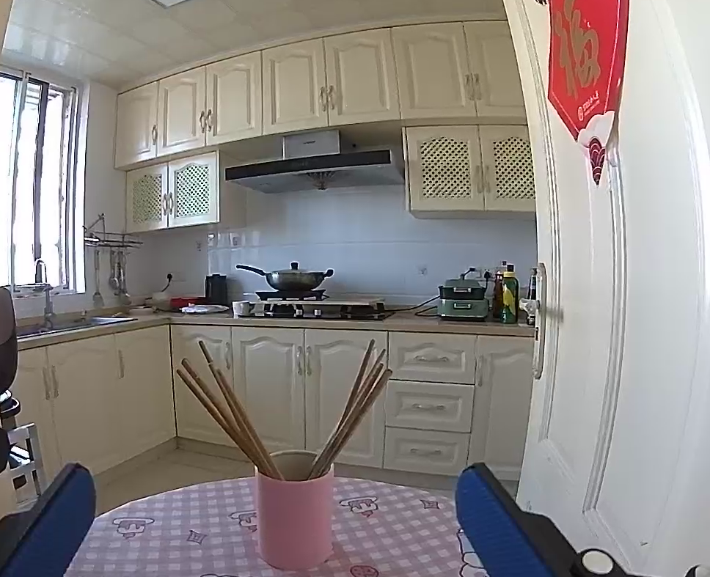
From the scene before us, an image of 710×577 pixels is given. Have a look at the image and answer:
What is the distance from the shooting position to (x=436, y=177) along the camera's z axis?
85.46 inches

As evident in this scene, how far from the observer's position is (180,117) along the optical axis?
7.983ft

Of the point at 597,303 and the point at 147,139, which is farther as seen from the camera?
the point at 147,139

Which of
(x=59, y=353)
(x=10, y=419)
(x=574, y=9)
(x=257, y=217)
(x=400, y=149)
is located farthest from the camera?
(x=257, y=217)

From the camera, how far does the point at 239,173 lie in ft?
7.46

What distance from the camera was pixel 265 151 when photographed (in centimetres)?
247.0

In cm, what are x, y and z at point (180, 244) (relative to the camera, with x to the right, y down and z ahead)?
(-116.8, -31.6, 290.0)

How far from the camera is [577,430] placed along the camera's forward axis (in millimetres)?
675

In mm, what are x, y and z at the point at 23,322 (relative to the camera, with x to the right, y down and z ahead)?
(-1692, 139, 1875)

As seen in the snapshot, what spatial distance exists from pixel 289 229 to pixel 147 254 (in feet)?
3.46

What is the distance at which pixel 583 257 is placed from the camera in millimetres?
706

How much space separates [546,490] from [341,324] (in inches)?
54.26

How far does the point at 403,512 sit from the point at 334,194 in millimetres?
2243

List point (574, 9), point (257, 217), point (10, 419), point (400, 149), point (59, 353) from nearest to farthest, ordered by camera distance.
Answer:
point (574, 9)
point (10, 419)
point (59, 353)
point (400, 149)
point (257, 217)

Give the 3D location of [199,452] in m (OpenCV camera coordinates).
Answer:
(-0.842, 0.905, 2.280)

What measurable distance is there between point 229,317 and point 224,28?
5.117 feet

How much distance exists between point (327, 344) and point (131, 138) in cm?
184.4

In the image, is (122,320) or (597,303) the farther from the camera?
(122,320)

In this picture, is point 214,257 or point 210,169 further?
point 214,257

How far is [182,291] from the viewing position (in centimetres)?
289.1

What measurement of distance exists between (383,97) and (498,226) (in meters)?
0.89

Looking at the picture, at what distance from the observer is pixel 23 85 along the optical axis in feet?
6.22

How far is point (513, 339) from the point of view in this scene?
1.85 metres
